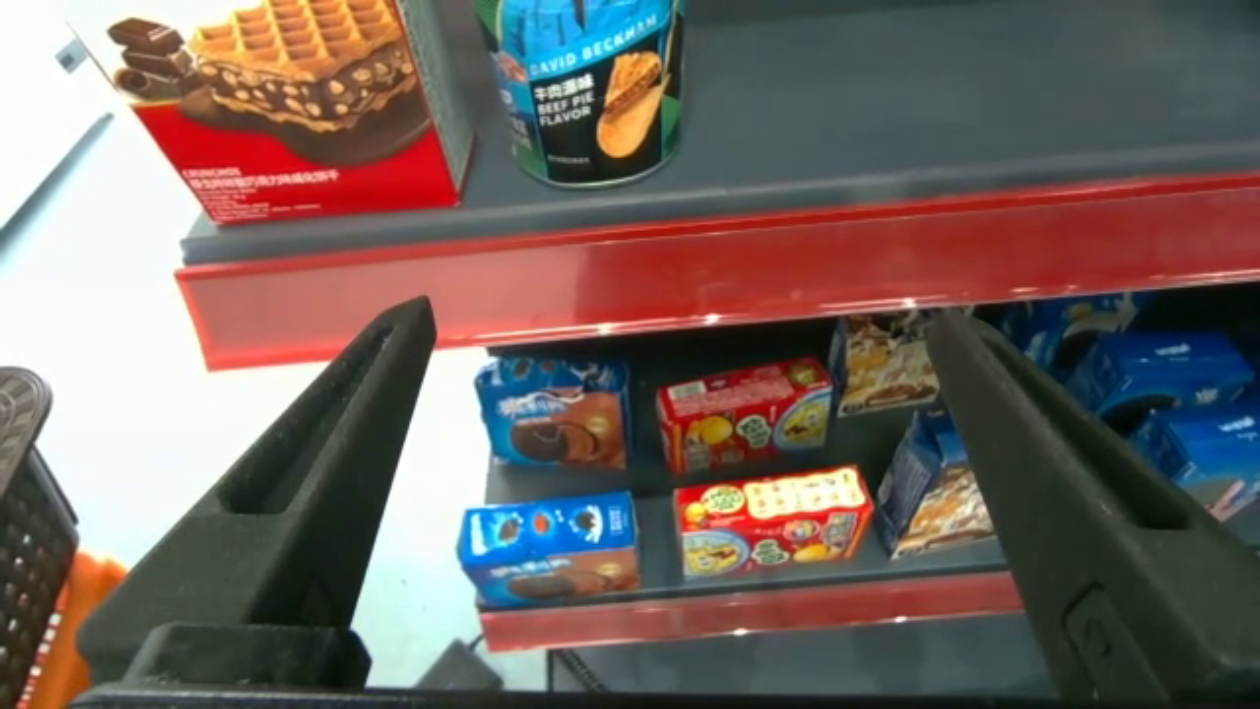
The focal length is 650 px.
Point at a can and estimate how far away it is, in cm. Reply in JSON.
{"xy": [583, 52], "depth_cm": 20.7}
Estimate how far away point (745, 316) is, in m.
0.248
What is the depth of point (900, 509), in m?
0.510
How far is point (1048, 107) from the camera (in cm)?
25.4
